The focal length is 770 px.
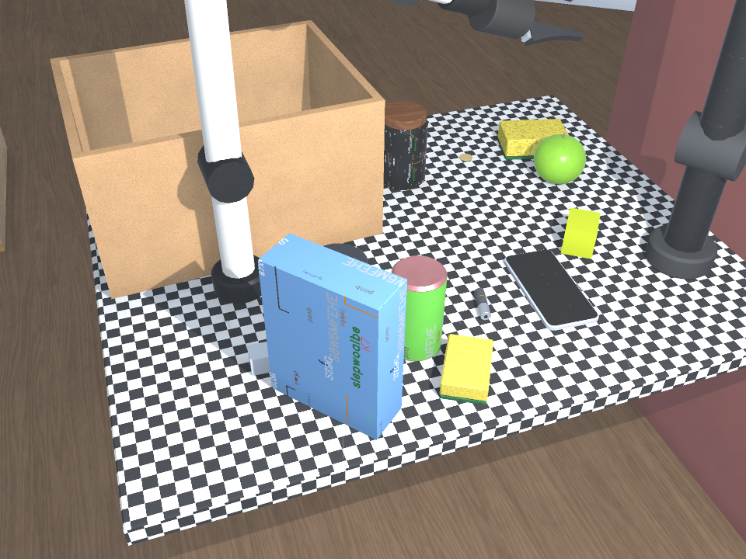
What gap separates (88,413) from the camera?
5.702 feet

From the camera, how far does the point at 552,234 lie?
1171 mm

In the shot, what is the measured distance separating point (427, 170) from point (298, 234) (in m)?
0.31

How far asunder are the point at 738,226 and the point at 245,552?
1.08 metres

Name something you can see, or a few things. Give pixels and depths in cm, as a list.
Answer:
- sponge [466,369]: 91.6 cm
- block [580,233]: 110.4 cm

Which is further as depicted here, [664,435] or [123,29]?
[123,29]

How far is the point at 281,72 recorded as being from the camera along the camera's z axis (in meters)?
1.26

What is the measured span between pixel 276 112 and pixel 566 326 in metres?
0.61

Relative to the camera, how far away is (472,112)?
4.813 ft

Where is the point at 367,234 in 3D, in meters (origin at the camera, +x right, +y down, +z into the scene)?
(-0.009, -0.068, 1.159)

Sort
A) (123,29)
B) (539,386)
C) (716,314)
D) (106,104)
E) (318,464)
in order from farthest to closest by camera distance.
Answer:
(123,29)
(106,104)
(716,314)
(539,386)
(318,464)

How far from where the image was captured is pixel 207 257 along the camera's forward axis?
107.1 centimetres

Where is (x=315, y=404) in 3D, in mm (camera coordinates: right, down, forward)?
(-67, 145, 897)

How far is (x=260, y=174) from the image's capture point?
3.358ft

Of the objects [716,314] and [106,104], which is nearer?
[716,314]

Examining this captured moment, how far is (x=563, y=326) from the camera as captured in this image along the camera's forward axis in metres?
1.01

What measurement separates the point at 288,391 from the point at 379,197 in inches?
13.70

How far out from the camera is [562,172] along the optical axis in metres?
1.23
